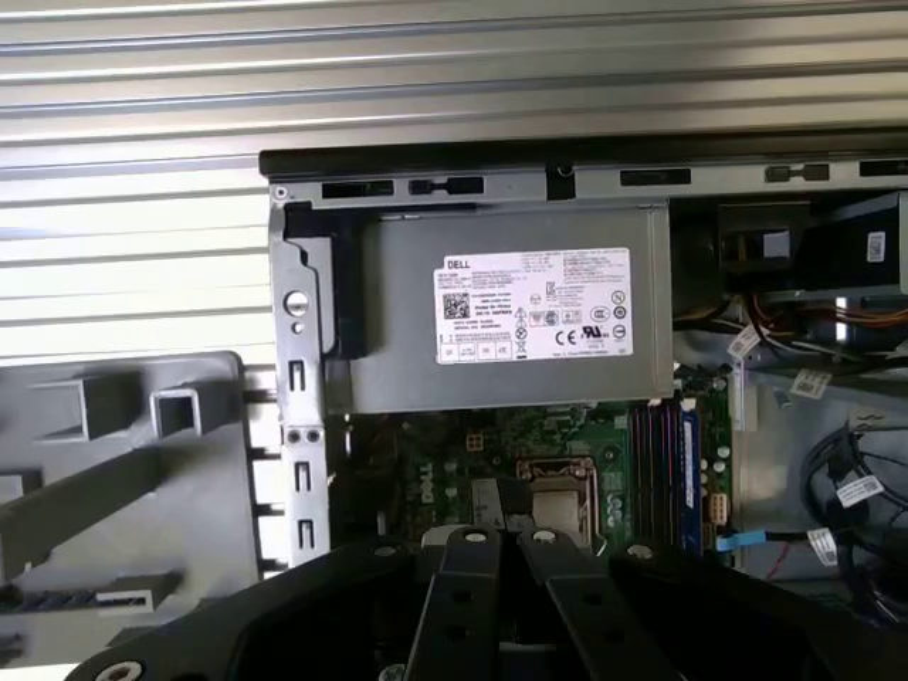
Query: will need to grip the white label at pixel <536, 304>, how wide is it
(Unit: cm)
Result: 4 cm
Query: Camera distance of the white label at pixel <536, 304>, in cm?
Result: 22 cm
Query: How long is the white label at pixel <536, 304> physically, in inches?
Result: 3 in
